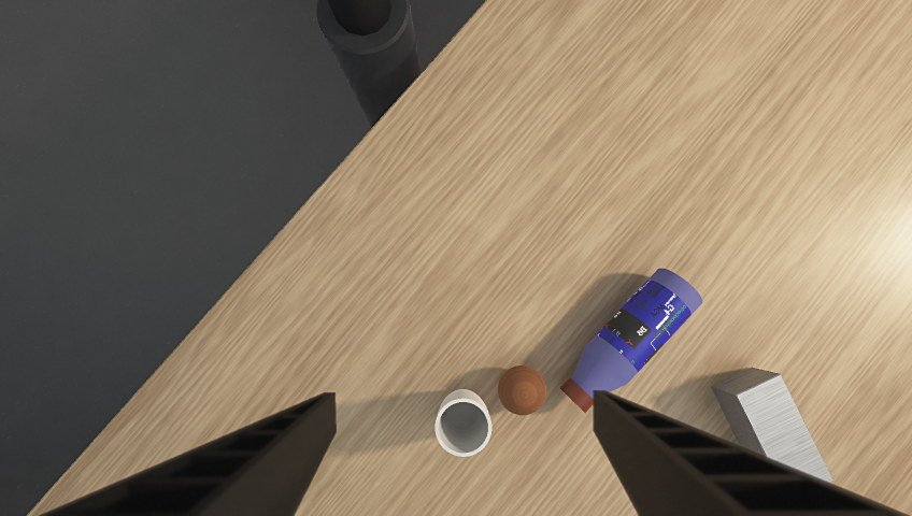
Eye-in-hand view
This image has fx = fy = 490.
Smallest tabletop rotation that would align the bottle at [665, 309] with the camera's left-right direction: 46 degrees
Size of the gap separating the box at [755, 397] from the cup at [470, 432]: 21 cm
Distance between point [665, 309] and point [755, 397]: 11 cm
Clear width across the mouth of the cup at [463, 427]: 4 cm
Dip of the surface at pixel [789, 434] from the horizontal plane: 0 degrees
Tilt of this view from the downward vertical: 5 degrees
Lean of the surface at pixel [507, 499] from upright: 90 degrees
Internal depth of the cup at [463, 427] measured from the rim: 6 cm
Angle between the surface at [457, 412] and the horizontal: 0 degrees
